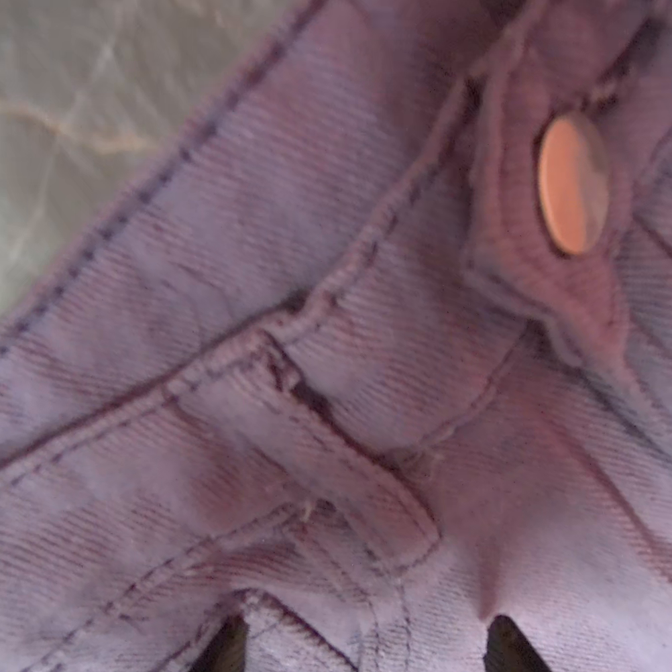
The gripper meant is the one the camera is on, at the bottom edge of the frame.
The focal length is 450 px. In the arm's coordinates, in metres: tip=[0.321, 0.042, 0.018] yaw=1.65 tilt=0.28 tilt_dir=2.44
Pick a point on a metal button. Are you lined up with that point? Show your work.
Metal button: at (566, 218)
Going straight down, the gripper lands at: (356, 619)
Gap right in the picture: about 0.040 m
Gap up in the picture: about 0.079 m
Picture right, in the arm's axes = (cos(yaw), sin(yaw)) = (cos(1.65), sin(1.65)) = (-0.079, 0.997)
Picture up, in the arm's axes = (-sin(yaw), cos(yaw)) = (-0.997, -0.079)
Move = gap right * picture right + gap up * picture up = 0.040 * (-0.079, 0.997) + 0.079 * (-0.997, -0.079) = (-0.082, 0.034) m
Target = tip + move = (0.321, 0.042) + (-0.082, 0.034) = (0.239, 0.076) m
Distance to move = sqrt((-0.082)^2 + 0.034^2) = 0.089 m
Lined up (within 0.02 m)? 0.089 >= 0.02, so no
